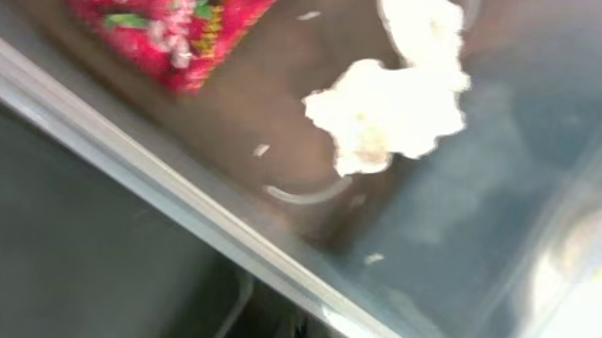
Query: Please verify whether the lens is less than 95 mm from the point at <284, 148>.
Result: No.
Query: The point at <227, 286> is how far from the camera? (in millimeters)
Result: 181 mm.
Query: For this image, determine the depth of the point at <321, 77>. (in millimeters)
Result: 186 mm.
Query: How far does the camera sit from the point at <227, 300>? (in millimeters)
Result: 182 mm.
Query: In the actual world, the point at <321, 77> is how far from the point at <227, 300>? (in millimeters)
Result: 103 mm.
